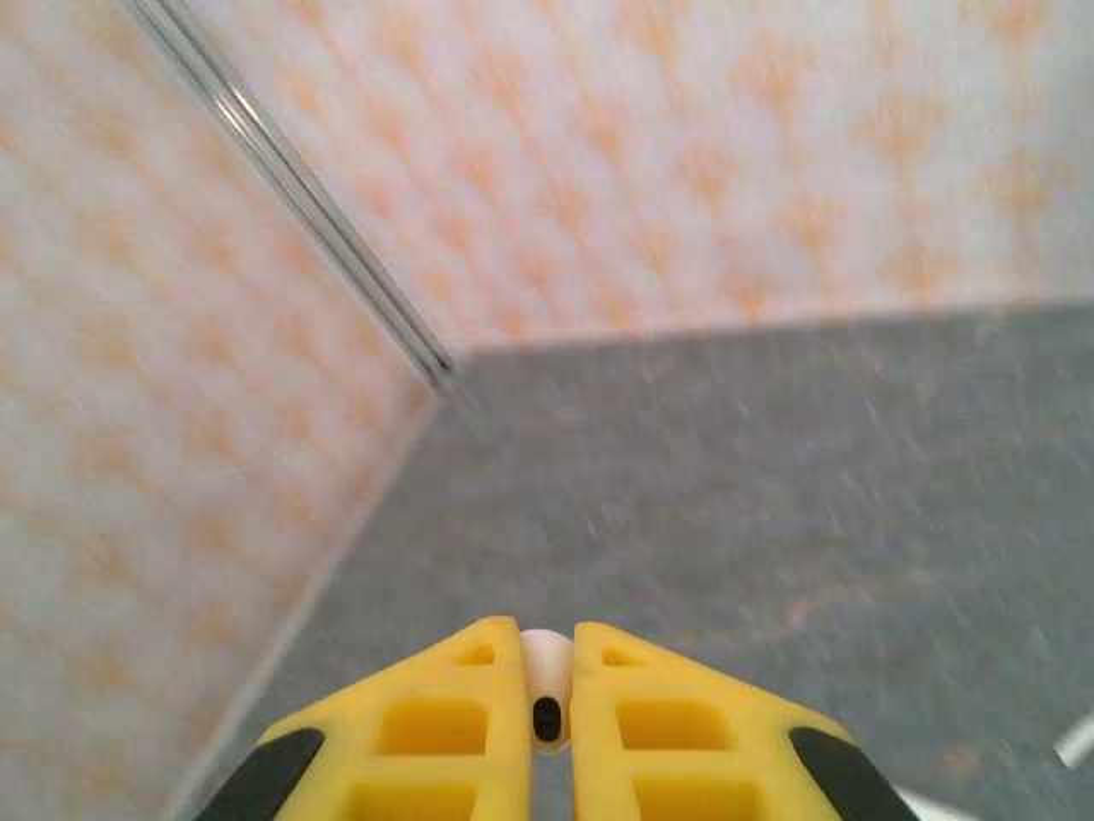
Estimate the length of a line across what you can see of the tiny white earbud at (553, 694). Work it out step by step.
True size ≈ 1.5 cm
Edge pixels: (545, 629), (560, 746)
Apparent size = √((560 − 545)² + (746 − 629)²) = 118 px
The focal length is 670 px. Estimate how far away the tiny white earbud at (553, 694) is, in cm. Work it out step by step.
Distance from the camera = focal length × true size ÷ apparent size = 670 × 1.5 ÷ 118 = 8.5 cm
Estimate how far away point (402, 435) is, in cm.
86.2
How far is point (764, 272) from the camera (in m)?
0.596
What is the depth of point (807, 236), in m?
0.553
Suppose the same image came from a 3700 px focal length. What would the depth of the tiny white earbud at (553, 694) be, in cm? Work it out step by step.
Distance from the camera = focal length × true size ÷ apparent size = 3700 × 1.5 ÷ 118 = 47.0 cm
